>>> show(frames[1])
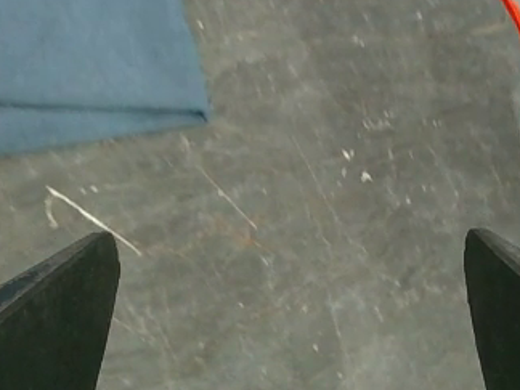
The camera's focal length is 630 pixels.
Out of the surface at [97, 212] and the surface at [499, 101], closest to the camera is the surface at [97, 212].
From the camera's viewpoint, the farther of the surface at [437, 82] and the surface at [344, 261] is the surface at [437, 82].
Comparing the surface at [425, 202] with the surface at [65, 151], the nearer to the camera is the surface at [65, 151].
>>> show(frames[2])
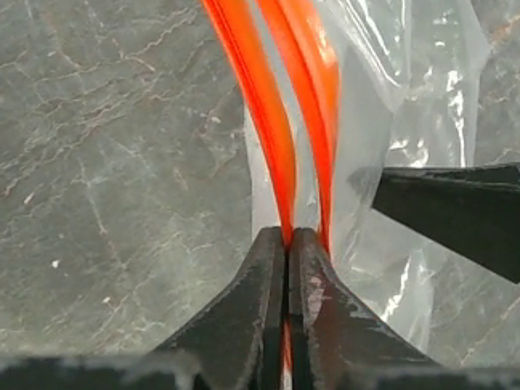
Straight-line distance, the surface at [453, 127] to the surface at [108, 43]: 23.4 cm.
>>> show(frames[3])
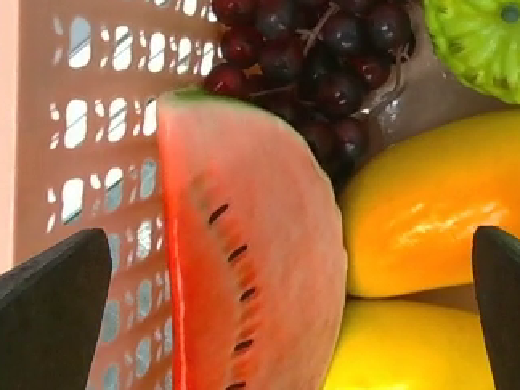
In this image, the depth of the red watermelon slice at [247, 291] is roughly 21.2 cm.
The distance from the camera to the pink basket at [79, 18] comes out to 17.3 cm.
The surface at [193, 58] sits 24.2 cm from the camera.
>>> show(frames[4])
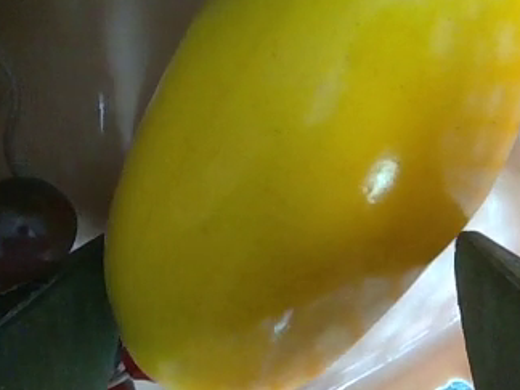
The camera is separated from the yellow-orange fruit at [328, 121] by 8.8 cm.
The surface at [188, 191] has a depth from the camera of 9.5 cm.
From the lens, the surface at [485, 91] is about 9.4 cm away.
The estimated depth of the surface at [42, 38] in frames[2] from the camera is 24.8 cm.
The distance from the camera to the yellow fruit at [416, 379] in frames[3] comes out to 24.1 cm.
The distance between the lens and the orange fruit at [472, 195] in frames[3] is 22.5 cm.
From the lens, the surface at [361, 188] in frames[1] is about 51.4 cm away.
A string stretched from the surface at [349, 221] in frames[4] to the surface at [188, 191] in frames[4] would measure 2.5 cm.
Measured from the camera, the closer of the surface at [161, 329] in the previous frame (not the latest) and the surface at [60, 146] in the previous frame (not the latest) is the surface at [60, 146] in the previous frame (not the latest).
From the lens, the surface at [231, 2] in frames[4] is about 9.1 cm away.
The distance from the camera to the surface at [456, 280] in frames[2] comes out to 39.5 cm.
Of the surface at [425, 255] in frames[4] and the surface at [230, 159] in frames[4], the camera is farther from the surface at [425, 255] in frames[4].
